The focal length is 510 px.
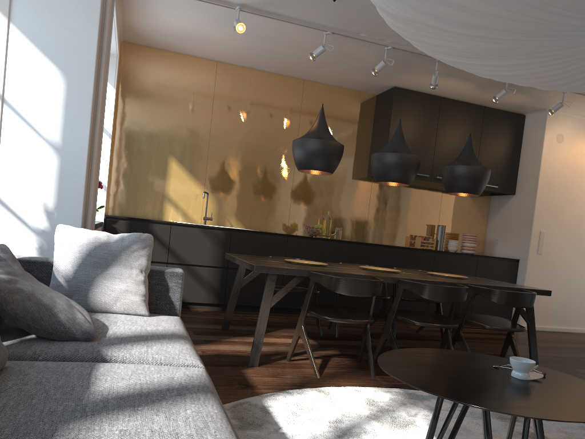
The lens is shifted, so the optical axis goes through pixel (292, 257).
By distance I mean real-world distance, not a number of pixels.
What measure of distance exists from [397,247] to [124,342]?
14.7 feet

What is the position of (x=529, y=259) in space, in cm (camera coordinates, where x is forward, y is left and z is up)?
(641, -301, -3)

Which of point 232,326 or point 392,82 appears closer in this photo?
point 232,326

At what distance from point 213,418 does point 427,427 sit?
1.60 meters

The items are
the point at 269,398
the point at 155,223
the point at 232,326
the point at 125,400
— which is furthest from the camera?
the point at 155,223

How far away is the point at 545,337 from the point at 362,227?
256 cm

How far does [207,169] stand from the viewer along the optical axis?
19.4 feet

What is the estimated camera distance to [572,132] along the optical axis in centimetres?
645

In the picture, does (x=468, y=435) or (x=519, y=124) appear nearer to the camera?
(x=468, y=435)

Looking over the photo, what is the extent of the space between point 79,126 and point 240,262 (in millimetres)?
1437

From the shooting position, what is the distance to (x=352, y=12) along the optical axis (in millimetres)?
4200

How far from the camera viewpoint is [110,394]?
4.45ft

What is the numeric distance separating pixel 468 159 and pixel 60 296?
351 cm

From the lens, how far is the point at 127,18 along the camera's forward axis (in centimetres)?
486

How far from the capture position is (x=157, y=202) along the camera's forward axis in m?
5.78

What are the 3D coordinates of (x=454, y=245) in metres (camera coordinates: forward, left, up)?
(6.76, -2.17, 0.16)

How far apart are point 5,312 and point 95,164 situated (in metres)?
1.55

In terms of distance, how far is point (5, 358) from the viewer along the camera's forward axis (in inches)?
56.7

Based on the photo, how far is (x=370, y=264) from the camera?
232 inches

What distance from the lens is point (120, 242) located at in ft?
8.39

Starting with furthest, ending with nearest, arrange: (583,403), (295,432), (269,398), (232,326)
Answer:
(232,326)
(269,398)
(295,432)
(583,403)

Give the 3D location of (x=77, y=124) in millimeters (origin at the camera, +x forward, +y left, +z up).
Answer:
(2873, 1220, 754)

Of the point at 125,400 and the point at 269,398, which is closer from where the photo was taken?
the point at 125,400
